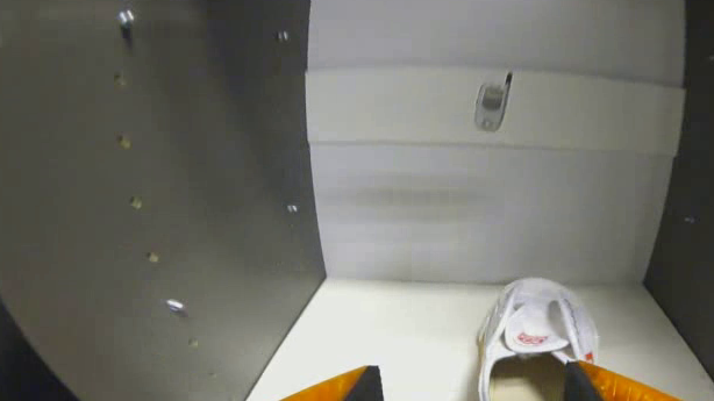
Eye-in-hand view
<question>What distance is the small metal fitting at column 491, row 104 from the camera at, in cm? No need to be exact. Return JSON.</question>
<answer>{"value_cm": 29}</answer>
<question>ok so point column 354, row 84 and the bottom shelf at column 409, row 348, which one is further away from the camera in this shot
Return JSON.</question>
<answer>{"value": "point column 354, row 84"}</answer>
<question>Is point column 225, row 385 nearer the camera than the light cross rail at column 584, row 115, or is it the reverse? Return JSON.</question>
<answer>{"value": "point column 225, row 385"}</answer>
<question>From where this photo was taken, how far away is the back panel at column 491, row 11, in cm? No need to be exact. Return JSON.</question>
<answer>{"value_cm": 27}</answer>
<question>Which is closest to the camera between point column 677, row 281 and point column 583, row 236? Return JSON.</question>
<answer>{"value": "point column 677, row 281"}</answer>
